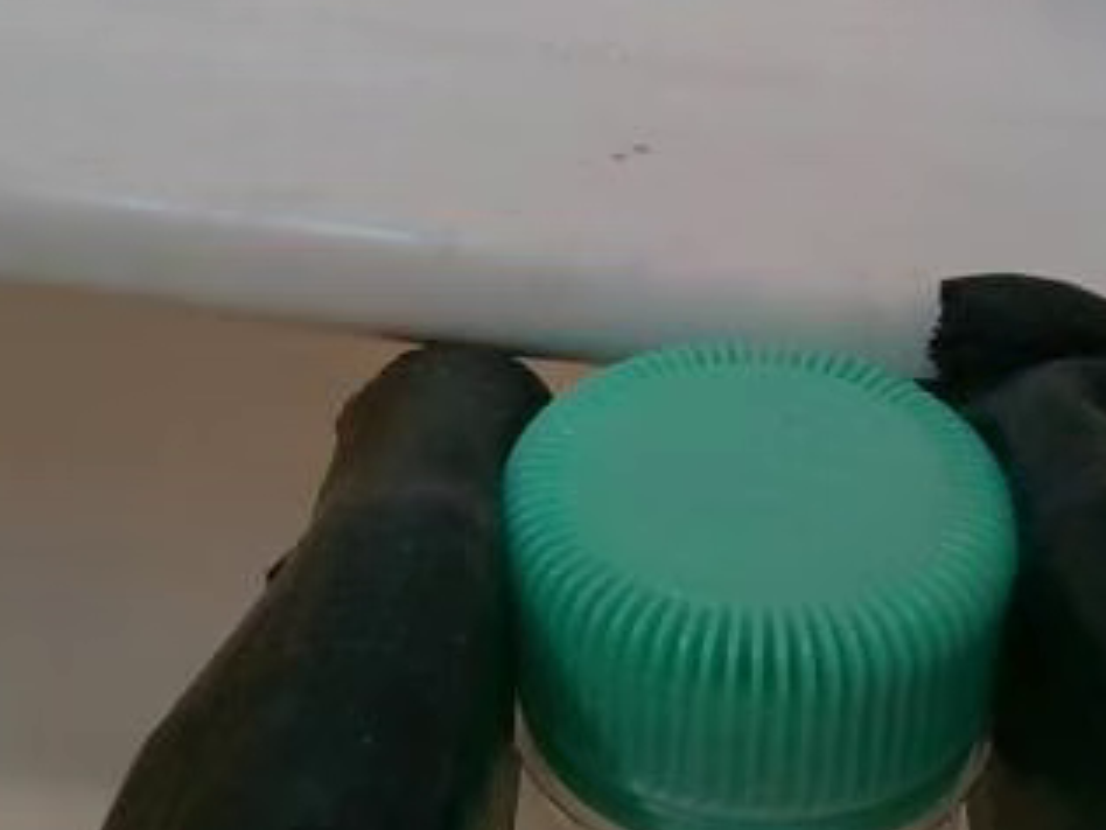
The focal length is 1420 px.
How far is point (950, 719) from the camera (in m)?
0.074
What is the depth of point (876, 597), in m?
0.073
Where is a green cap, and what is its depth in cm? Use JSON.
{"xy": [761, 537], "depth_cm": 7.7}
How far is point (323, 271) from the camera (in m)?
0.091
